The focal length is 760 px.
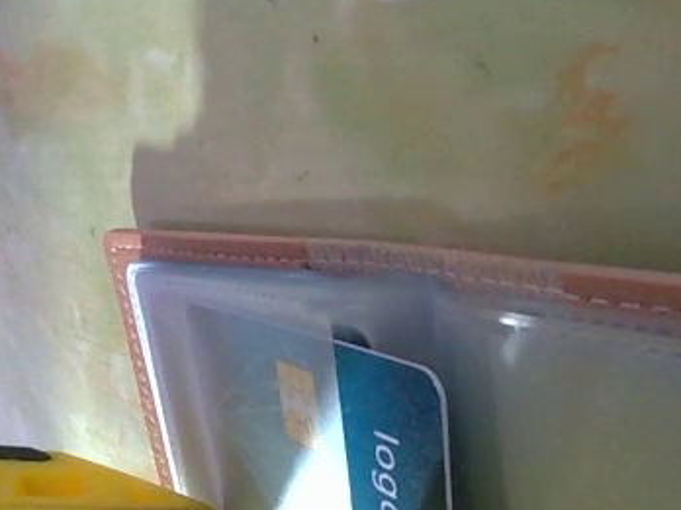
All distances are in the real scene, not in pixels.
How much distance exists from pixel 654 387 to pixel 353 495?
1.55 inches

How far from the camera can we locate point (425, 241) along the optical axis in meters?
0.091

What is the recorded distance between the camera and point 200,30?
0.116 metres

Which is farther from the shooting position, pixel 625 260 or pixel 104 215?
pixel 104 215

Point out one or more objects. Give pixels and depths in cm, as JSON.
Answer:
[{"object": "blue card", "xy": [376, 460], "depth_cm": 8.7}]

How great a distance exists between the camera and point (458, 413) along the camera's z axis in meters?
0.088

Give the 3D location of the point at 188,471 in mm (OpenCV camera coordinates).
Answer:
(-28, 40, 139)

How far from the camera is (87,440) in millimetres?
202

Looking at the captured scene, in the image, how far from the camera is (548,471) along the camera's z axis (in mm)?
81

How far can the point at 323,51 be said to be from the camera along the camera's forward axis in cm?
9.7

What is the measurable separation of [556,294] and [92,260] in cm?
11.7

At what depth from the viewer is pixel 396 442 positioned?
8.4 centimetres

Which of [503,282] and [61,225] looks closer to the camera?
[503,282]

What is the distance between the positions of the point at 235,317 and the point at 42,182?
8.6 centimetres

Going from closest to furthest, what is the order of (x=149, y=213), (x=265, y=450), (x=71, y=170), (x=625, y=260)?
1. (x=625, y=260)
2. (x=265, y=450)
3. (x=149, y=213)
4. (x=71, y=170)

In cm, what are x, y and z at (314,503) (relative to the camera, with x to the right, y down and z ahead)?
(-0.4, 3.5, 10.5)

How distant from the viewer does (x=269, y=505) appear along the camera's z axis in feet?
0.382

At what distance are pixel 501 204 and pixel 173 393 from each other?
0.079 m
